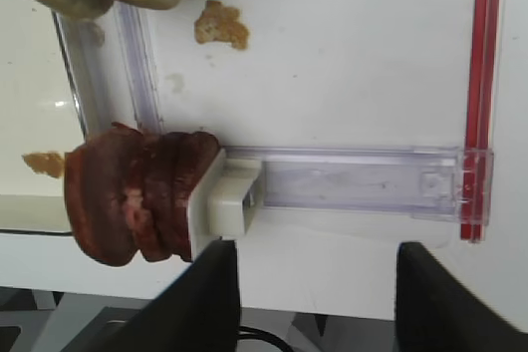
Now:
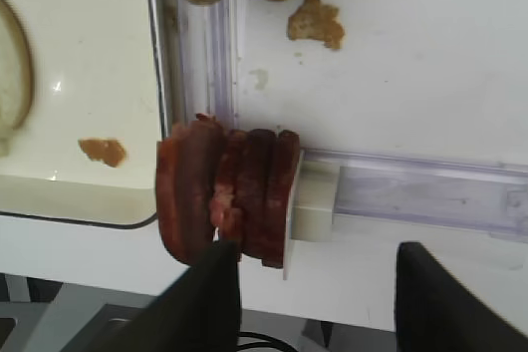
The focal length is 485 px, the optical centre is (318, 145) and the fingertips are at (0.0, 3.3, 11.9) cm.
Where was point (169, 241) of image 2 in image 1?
[84, 244]
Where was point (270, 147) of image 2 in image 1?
[177, 148]
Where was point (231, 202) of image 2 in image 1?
[141, 205]
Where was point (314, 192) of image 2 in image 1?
[227, 189]
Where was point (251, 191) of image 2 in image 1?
[160, 193]
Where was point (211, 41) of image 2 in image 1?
[127, 52]
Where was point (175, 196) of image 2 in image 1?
[84, 202]
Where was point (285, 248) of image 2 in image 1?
[191, 244]
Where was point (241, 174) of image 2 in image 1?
[148, 176]
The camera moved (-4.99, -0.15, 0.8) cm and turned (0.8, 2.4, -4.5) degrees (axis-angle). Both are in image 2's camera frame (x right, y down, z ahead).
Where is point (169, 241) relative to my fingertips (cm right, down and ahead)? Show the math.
Same point in image 1: (84, 244)
Lens distortion: small
Without the rotation = (84, 244) rotated by (-0.8, -2.4, 4.5) degrees = (50, 233)
Shift in x = 50 − 169 = -119 px
Pixels from centre = 50 − 318 = -268 px
Depth = (focal length × move right − pixels from centre × move ahead) / shift = (485 × (-4.99) − (-268) × 0.8) / (-119) = (-2420.15 − (-214.4)) / (-119) = -2205.75 / (-119) = 18.5 cm
Right of the camera = (x − centre x) × depth / focal length = (169 − 318) × 18.5 / 485 = -5.7 cm
Down from the camera = (y − centre y) × depth / focal length = (241 − 145) × 18.5 / 485 = 3.7 cm
Offset = (right, down, depth) − fingertips = (-5.7, 3.7, 18.5) − (0.0, 3.3, 11.9) = (-5.7, 0.4, 6.6) cm
Between the fingers? no
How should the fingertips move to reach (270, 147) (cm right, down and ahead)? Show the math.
Same point in image 1: (177, 148)
Lens distortion: small
Without the rotation = (177, 148) rotated by (-0.8, -2.4, 4.5) degrees = (155, 143)
Shift in x = 155 − 270 = -115 px
Pixels from centre = 155 − 318 = -163 px
Depth = (focal length × move right − pixels from centre × move ahead) / shift = (485 × (-4.99) − (-163) × 0.8) / (-115) = (-2420.15 − (-130.4)) / (-115) = -2289.75 / (-115) = 19.9 cm
Right of the camera = (x − centre x) × depth / focal length = (270 − 318) × 19.9 / 485 = -2.0 cm
Down from the camera = (y − centre y) × depth / focal length = (147 − 145) × 19.9 / 485 = 0.1 cm
Offset = (right, down, depth) − fingertips = (-2.0, 0.1, 19.9) − (0.0, 3.3, 11.9) = (-2.0, -3.2, 8.0) cm
Between the fingers? no
